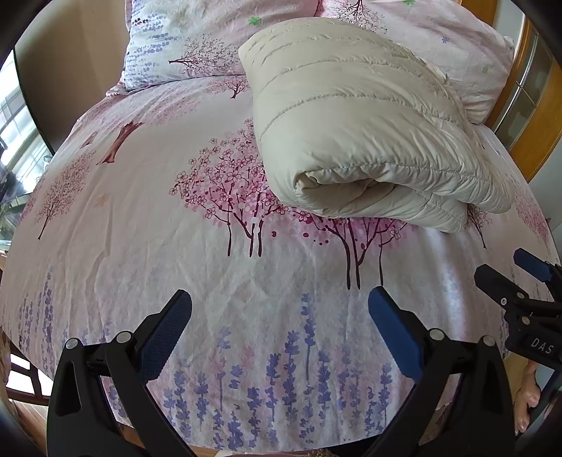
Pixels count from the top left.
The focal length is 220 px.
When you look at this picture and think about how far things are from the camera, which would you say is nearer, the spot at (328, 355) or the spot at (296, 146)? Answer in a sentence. The spot at (296, 146) is the nearer one.
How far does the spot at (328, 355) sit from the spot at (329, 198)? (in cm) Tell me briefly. Just about 9.9 cm.
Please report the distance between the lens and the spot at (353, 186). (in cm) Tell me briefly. Around 12.7 cm.
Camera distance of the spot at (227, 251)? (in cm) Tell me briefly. 15.4 cm from the camera.
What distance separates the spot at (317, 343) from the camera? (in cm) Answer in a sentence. Its depth is about 12.4 cm.
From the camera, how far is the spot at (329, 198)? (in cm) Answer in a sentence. It's about 11.9 cm away.
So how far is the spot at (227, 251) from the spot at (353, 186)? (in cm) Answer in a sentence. I get 9.9 cm.
